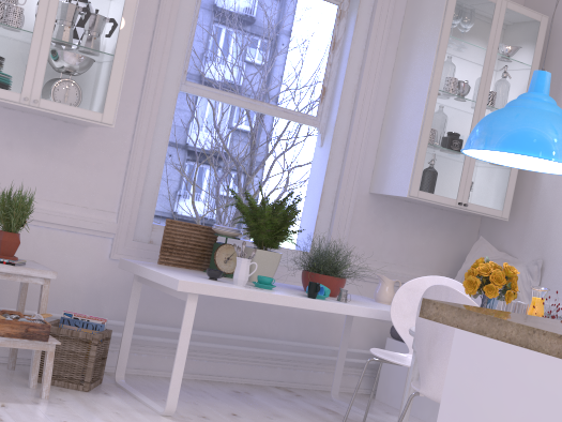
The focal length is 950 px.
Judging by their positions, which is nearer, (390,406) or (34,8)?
(34,8)

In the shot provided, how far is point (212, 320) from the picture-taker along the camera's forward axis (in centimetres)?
538

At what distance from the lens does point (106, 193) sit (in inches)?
197

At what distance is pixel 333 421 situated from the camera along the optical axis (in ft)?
15.8

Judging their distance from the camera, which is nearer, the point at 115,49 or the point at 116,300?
the point at 115,49

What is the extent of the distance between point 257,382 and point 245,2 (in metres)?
2.18

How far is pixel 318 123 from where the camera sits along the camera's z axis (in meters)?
5.77

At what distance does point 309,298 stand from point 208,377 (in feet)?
3.57

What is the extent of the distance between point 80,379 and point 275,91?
6.78 feet

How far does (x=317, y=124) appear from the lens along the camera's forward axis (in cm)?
577

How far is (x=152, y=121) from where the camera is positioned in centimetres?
511

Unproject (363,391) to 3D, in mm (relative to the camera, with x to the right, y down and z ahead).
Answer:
(514, 1124, 5863)

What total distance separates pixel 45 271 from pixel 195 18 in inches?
70.0

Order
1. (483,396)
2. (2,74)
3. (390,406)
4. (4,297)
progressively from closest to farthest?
1. (483,396)
2. (2,74)
3. (4,297)
4. (390,406)

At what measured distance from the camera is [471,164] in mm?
5705

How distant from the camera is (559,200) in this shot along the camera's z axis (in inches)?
226

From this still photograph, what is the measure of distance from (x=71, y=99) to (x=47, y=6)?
0.42 m

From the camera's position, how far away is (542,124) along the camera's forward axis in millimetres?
3880

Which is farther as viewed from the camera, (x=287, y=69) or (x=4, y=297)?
(x=287, y=69)

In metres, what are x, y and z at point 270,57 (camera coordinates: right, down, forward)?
(-0.06, -0.89, 5.58)

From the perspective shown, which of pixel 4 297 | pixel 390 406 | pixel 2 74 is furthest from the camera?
pixel 390 406

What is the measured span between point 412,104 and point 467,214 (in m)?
0.96

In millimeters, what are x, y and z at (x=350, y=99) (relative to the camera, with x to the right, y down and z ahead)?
(423, -676, 5750)
